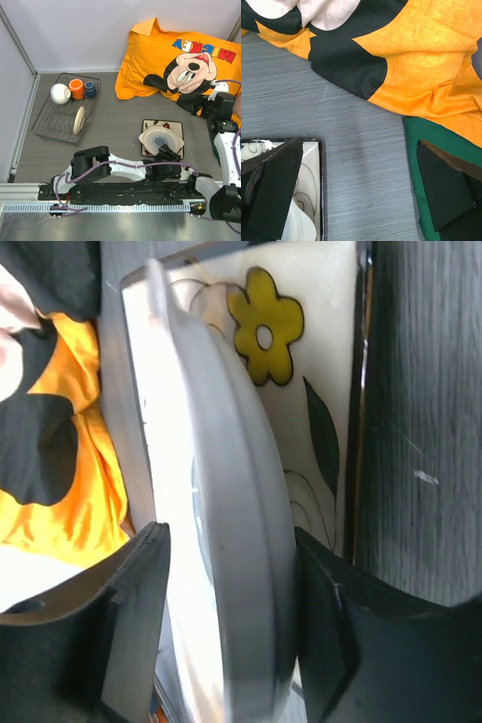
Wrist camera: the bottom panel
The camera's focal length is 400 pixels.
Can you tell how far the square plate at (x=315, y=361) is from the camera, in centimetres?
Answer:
The distance from the camera to the square plate at (x=315, y=361) is 14.0 centimetres.
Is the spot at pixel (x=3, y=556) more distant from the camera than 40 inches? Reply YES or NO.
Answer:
NO
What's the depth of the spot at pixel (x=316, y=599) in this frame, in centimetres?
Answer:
In camera coordinates, the spot at pixel (x=316, y=599) has a depth of 9.4 centimetres.
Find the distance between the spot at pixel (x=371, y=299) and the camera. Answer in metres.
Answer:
Looking through the camera, the spot at pixel (x=371, y=299) is about 0.109 metres away.
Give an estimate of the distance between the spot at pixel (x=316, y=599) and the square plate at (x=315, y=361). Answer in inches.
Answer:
The spot at pixel (x=316, y=599) and the square plate at (x=315, y=361) sit about 3.3 inches from each other.
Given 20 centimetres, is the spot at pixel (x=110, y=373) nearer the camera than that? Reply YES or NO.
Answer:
NO
